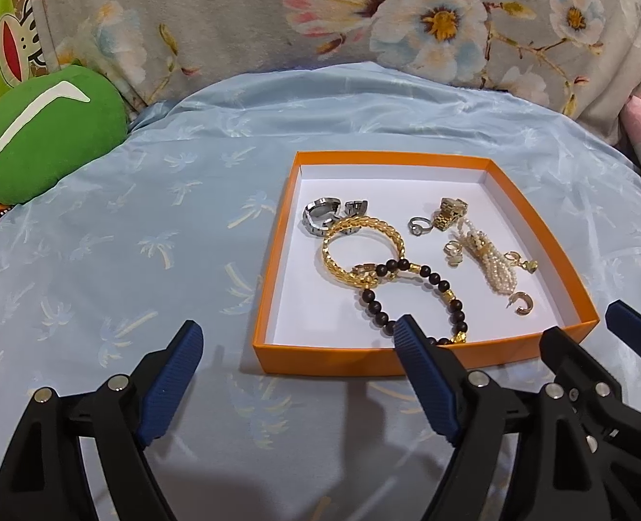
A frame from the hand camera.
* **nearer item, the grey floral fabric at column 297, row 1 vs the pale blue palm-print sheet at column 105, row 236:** The pale blue palm-print sheet.
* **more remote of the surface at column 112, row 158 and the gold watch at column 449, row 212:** The surface at column 112, row 158.
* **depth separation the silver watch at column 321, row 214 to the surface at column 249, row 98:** 0.181 m.
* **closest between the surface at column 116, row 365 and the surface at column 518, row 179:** The surface at column 116, row 365.
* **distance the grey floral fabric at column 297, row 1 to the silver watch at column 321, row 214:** 0.385 m.
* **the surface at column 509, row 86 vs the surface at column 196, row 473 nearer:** The surface at column 196, row 473.
